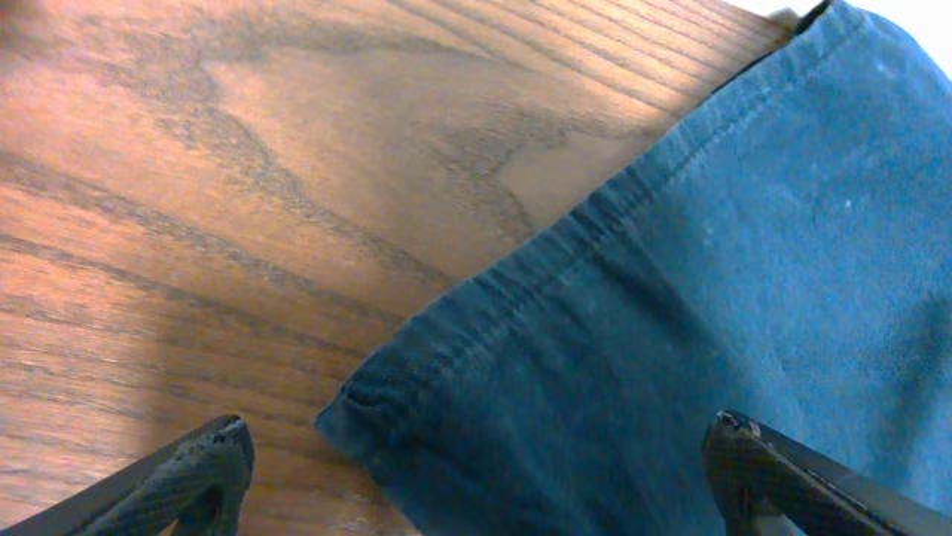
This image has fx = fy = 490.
Query: What is the projected distance from the fingertips to the denim at pixel (735,285) along the approach direction?
Result: 2.6 in
Query: teleop check: sideways distance from claw to the denim at pixel (735,285)?
Result: 3.2 in to the right
